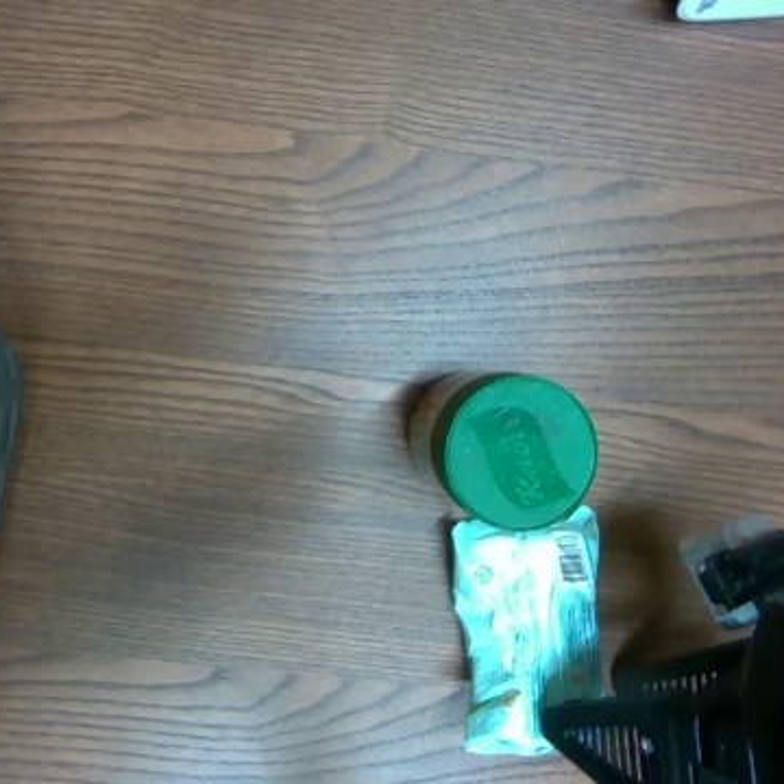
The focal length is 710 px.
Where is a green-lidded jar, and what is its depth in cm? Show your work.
Pixel: (501, 434)
Endpoints: (504, 375), (504, 525)
Size in the image = 525 - 375 = 150 px
True size ≈ 6.2 cm
Depth = focal length × true size / size in the image = 710 × 6.2 / 150 = 29.3 cm
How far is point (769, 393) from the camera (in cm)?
38.5
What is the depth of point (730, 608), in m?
0.289
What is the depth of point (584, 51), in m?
0.372
